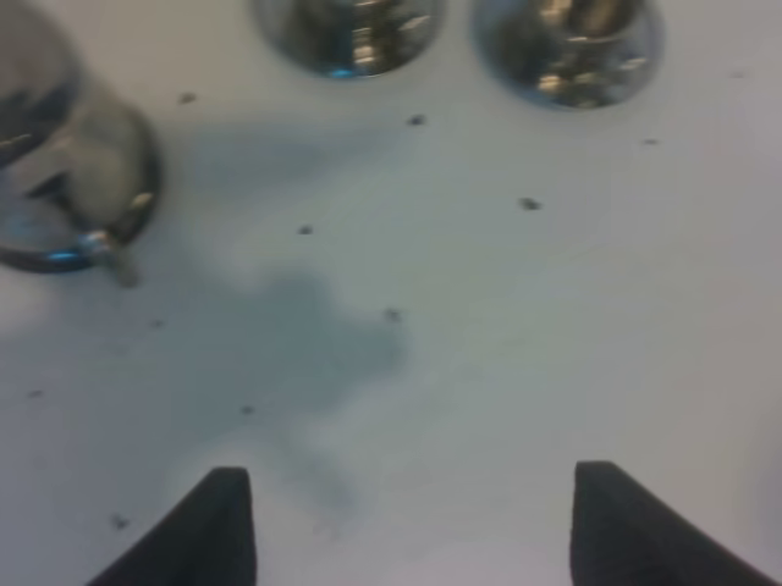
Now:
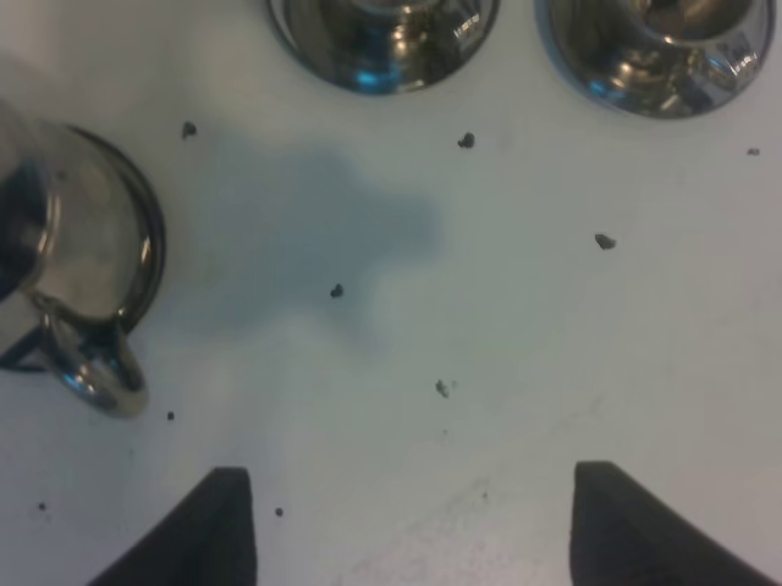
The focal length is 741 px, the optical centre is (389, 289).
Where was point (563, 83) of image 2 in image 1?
[495, 78]
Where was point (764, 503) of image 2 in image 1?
[668, 429]
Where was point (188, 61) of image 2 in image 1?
[188, 44]
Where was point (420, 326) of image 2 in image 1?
[372, 265]
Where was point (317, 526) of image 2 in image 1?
[273, 434]
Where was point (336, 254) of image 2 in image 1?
[303, 202]
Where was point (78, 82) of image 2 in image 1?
[95, 55]
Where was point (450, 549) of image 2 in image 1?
[392, 459]
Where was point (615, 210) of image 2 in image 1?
[537, 179]
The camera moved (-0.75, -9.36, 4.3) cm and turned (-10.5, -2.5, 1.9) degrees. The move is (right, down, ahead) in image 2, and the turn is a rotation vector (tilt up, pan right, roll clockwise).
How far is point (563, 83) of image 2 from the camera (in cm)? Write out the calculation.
Match in image 1: (495, 78)
Lens distortion: small
Without the rotation = (495, 78) rotated by (10.5, 2.5, -1.9) degrees = (527, -85)
Shift in y = -85 - 83 = -168 px
Pixels from centre = -85 - 289 = -374 px
Depth = (focal length · move down - pixels from centre · move ahead) / shift = (741 · (-9.36) - (-374) · 4.3) / (-168) = (-6935.76 - (-1608.2)) / (-168) = -5327.56 / (-168) = 31.7 cm
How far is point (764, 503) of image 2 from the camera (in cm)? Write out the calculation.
Match in image 1: (668, 429)
Lens distortion: small
Without the rotation = (668, 429) rotated by (10.5, 2.5, -1.9) degrees = (703, 283)
Shift in y = 283 - 503 = -220 px
Pixels from centre = 283 - 289 = -6 px
Depth = (focal length · move down - pixels from centre · move ahead) / shift = (741 · (-9.36) - (-6) · 4.3) / (-220) = (-6935.76 - (-25.8)) / (-220) = -6909.96 / (-220) = 31.4 cm
